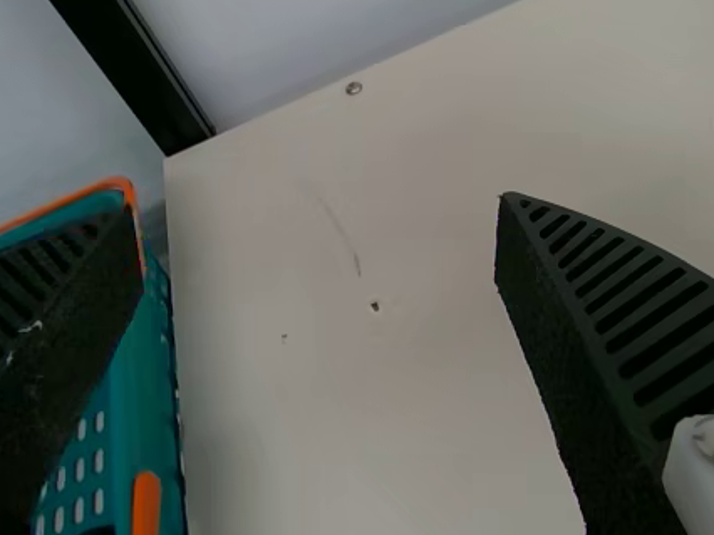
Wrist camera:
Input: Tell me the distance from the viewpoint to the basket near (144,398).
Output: About 13.3 in.
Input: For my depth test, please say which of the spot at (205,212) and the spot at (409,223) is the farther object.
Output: The spot at (205,212).
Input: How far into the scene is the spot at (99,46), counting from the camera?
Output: About 17.8 in.
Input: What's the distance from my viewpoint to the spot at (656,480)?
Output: About 2.9 in.
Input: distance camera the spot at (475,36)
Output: About 19.5 in.
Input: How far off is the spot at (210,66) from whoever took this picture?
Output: About 20.8 in.
